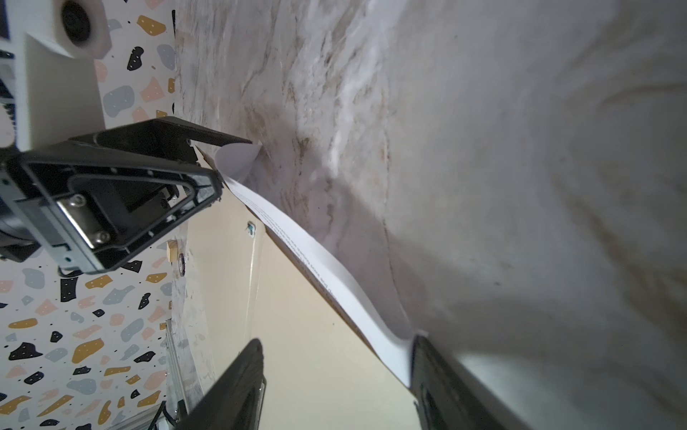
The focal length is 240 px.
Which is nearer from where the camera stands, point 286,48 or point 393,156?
point 393,156

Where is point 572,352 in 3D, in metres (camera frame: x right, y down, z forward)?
(0.062, 0.034, 0.064)

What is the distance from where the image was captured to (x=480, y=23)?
0.251ft

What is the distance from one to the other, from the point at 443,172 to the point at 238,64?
217mm

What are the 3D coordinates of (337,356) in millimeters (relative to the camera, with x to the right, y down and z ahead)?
(-1, 74, 134)

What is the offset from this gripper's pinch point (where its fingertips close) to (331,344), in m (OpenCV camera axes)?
(-0.003, 0.020, 0.043)

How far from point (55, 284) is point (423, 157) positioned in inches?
28.83

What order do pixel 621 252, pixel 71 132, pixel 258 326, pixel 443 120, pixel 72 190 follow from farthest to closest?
1. pixel 258 326
2. pixel 71 132
3. pixel 72 190
4. pixel 443 120
5. pixel 621 252

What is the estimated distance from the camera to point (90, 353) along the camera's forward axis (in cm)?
56.1

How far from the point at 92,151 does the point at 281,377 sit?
0.178 meters

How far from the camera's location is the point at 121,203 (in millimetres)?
141

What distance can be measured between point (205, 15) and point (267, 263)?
28.8 cm

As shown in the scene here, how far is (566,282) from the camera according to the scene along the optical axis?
6.4 centimetres

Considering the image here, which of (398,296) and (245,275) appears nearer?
(398,296)

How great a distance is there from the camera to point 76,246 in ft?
0.428

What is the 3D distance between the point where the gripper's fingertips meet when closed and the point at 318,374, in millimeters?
69

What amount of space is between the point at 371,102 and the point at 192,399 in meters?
0.552

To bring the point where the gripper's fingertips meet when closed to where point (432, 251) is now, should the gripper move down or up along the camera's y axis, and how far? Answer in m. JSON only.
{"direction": "up", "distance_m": 0.037}

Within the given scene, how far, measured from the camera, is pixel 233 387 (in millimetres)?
69

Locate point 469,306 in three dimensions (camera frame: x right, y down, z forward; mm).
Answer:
(44, 30, 82)

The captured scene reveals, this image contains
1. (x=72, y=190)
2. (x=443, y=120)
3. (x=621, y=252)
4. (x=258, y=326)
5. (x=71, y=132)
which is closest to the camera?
(x=621, y=252)

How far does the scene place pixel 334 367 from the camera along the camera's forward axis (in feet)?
0.446

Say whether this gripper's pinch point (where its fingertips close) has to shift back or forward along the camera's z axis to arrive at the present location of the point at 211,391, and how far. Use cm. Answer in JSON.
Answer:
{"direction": "back", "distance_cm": 2.6}

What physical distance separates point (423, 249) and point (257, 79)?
179 mm

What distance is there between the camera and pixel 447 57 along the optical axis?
0.085 m

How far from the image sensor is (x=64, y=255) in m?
0.134

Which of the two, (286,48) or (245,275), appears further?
(245,275)
